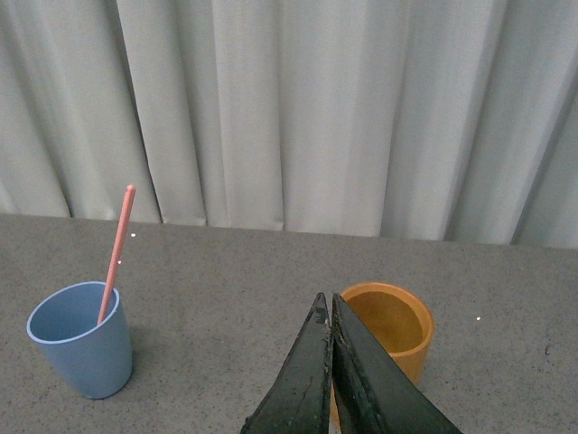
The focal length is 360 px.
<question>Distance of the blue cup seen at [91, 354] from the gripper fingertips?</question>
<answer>317 mm</answer>
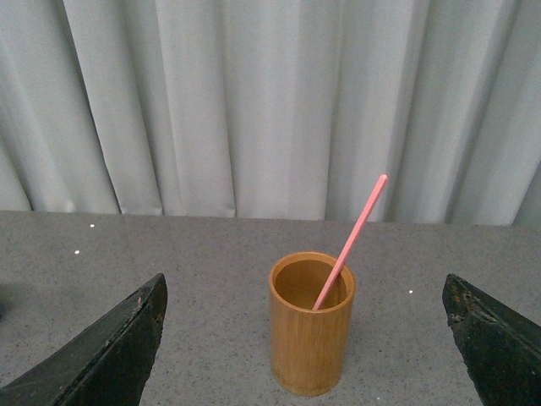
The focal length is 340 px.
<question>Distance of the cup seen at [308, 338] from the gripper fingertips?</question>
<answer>224 mm</answer>
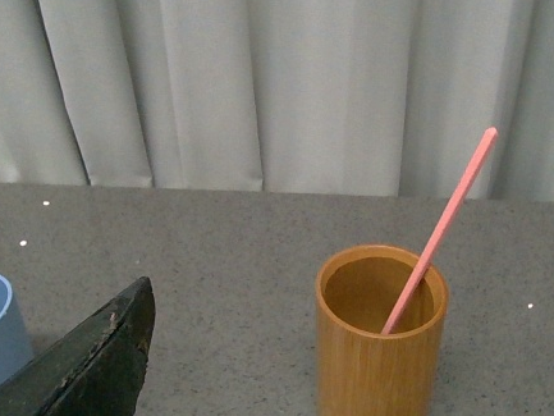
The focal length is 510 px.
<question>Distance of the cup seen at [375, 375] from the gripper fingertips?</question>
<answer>221 mm</answer>
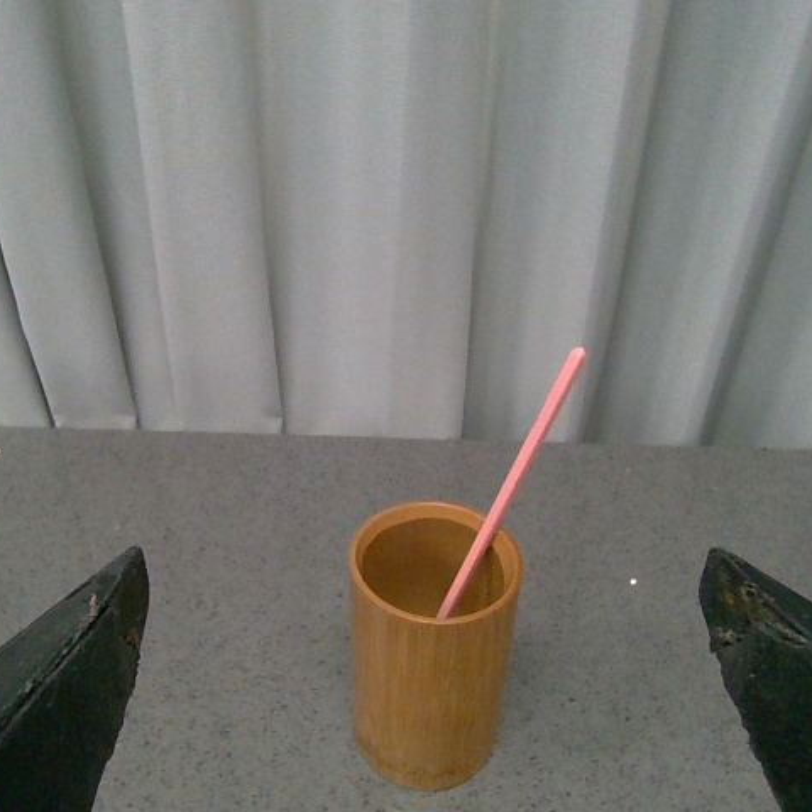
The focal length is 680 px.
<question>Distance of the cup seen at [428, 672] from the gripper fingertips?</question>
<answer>222 mm</answer>
